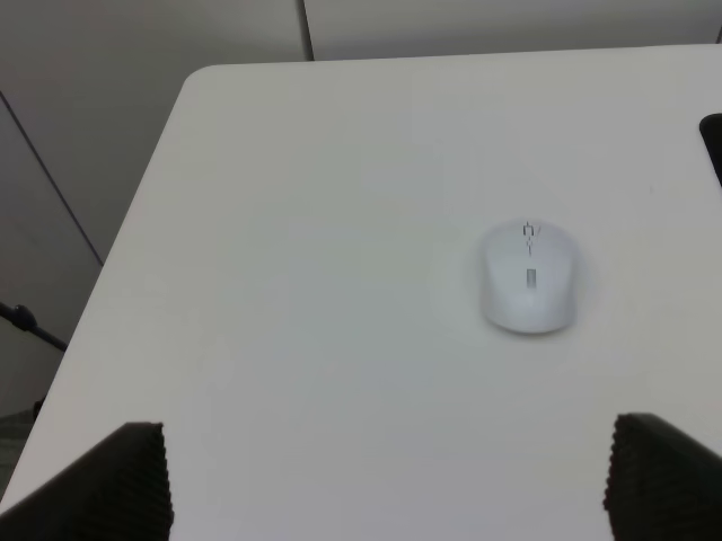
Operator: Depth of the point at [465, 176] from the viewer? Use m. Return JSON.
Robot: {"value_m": 0.528}
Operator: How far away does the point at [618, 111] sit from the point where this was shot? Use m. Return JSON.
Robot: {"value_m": 0.568}
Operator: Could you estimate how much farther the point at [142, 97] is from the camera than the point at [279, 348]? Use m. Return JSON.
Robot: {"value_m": 0.292}
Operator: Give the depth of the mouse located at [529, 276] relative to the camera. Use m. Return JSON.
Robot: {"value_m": 0.443}
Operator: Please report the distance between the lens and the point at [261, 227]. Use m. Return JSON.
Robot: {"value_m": 0.506}
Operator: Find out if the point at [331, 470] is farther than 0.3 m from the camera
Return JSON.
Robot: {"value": true}
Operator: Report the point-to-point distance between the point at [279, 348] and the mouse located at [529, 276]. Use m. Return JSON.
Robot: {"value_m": 0.167}
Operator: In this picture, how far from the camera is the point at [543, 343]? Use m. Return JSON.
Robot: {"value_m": 0.427}
